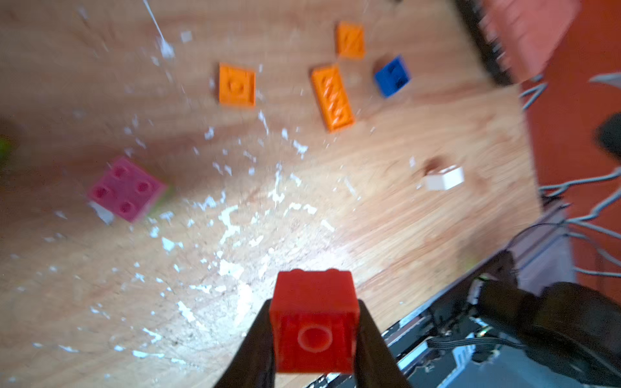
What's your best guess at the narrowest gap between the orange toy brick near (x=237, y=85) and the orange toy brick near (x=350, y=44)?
4 inches

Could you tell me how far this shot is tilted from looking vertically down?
21 degrees

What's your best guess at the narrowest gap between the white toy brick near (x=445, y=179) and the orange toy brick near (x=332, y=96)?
5 inches

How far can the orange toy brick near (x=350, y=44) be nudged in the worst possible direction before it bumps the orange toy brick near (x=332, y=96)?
1 inch

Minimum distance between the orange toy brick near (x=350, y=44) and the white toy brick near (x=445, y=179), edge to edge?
7 inches

